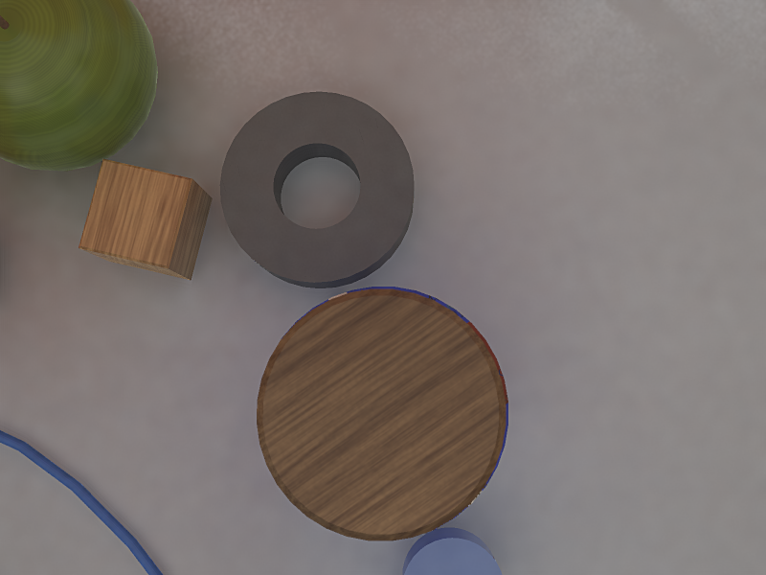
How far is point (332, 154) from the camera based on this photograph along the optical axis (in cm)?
32.7

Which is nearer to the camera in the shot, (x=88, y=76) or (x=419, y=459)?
(x=419, y=459)

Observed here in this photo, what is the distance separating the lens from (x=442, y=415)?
0.718 ft

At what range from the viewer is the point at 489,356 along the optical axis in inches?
8.74

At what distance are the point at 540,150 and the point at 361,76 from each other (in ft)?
0.249

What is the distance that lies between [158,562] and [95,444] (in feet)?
0.164

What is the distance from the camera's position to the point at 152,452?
32.1 centimetres

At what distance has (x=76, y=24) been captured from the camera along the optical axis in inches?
10.83

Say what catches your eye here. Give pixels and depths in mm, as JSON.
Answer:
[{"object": "block", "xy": [146, 219], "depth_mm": 298}]

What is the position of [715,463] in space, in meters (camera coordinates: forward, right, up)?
(0.315, 0.123, -0.065)

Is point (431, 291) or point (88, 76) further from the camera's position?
point (431, 291)

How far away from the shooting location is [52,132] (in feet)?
0.926

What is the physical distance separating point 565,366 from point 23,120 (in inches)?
8.19

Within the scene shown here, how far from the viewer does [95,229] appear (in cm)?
29.8

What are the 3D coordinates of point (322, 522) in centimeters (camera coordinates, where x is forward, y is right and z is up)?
(21.8, -1.5, -6.0)

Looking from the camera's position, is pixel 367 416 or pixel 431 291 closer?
pixel 367 416

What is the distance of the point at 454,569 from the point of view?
29.2cm

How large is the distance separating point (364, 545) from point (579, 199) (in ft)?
0.504
